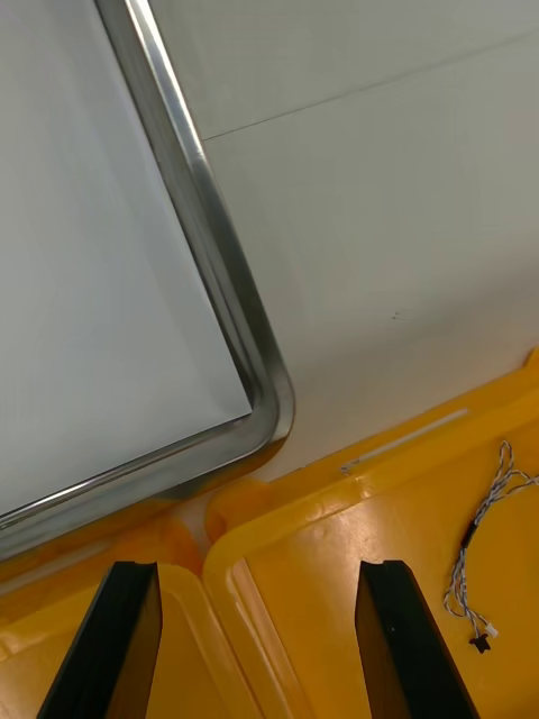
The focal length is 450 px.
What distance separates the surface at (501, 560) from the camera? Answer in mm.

Maybe 335 mm.

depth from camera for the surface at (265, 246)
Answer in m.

It's roughly 0.272 m from the lens.

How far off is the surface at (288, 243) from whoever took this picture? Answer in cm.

Its depth is about 27.4 cm.

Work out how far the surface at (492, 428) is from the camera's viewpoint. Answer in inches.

Estimated at 9.5 in.

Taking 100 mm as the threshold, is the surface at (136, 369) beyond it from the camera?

yes

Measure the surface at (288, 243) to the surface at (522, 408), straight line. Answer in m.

Best guess: 0.165 m.

